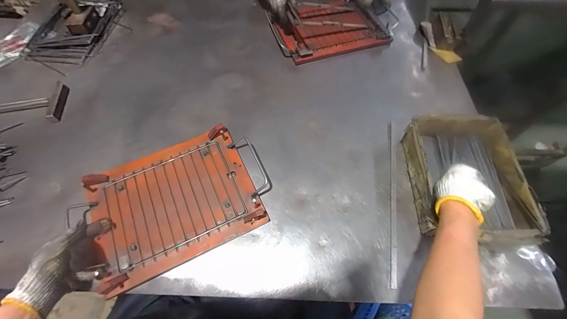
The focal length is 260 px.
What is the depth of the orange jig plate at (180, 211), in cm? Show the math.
Edge pixels: (66, 225), (255, 151)
Actual span ≈ 40.6 cm
Span in pixels = √((255 - 66)² + (225 - 151)²) = 203 px
Distance = focal length × actual span / span in pixels = 260 × 40.6 / 203 = 52.0 cm
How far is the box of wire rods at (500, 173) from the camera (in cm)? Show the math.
Edge pixels: (415, 209), (544, 209)
Actual span ≈ 24.6 cm
Span in pixels = 544 - 415 = 129 px
Distance = focal length × actual span / span in pixels = 260 × 24.6 / 129 = 49.6 cm
